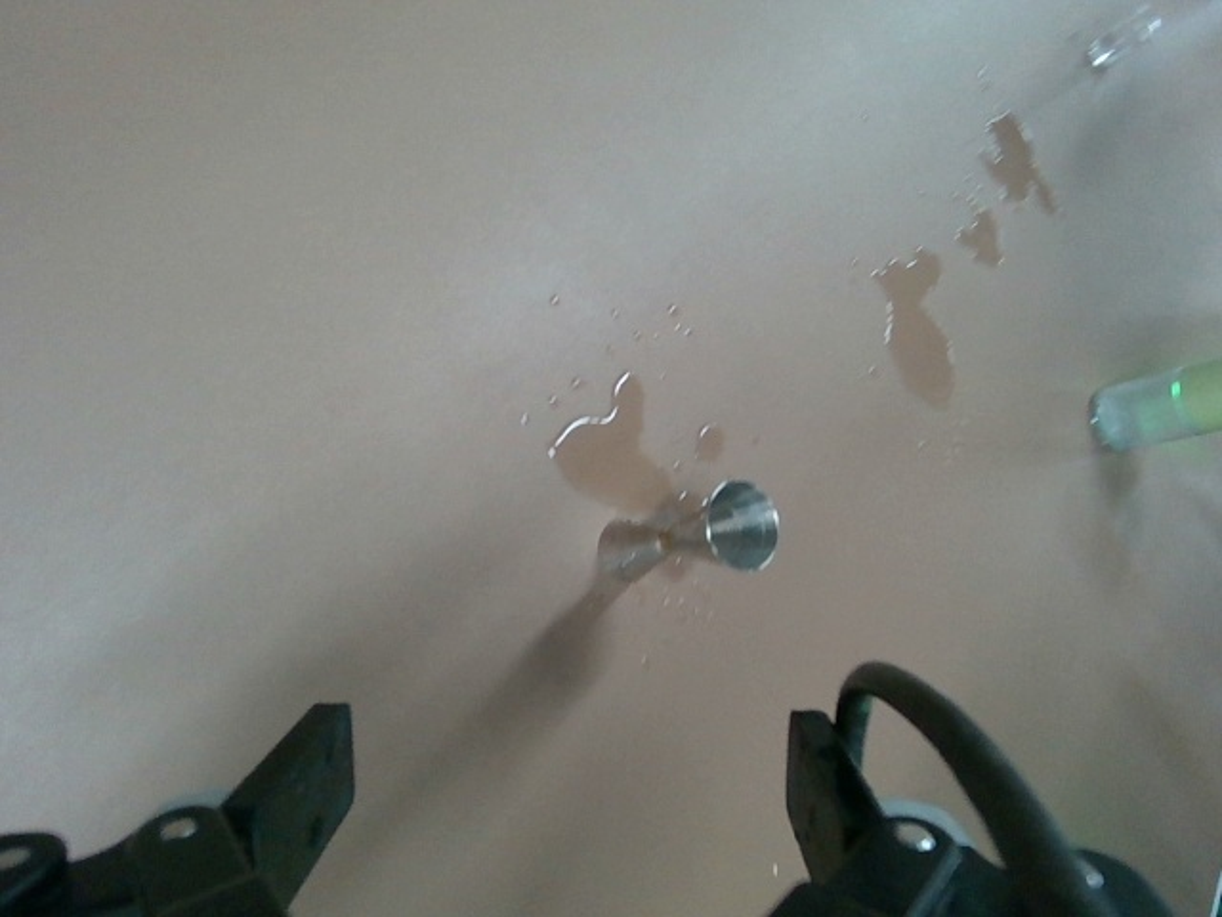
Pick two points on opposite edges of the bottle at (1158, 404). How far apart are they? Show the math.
Actual size ≈ 7.0 cm
Endpoints: (1152, 375), (1166, 440)
Size in the image = sqrt((1166 - 1152)^2 + (440 - 375)^2) = 66 px
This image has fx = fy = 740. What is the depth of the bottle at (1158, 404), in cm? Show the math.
Distance from the camera = focal length * actual size / size in the image = 740 * 7.0 / 66 = 78.5 cm
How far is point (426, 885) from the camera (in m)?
0.378
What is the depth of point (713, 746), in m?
0.481
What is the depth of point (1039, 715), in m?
0.656
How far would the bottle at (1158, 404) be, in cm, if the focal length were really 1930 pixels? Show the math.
Distance from the camera = focal length * actual size / size in the image = 1930 * 7.0 / 66 = 204.7 cm
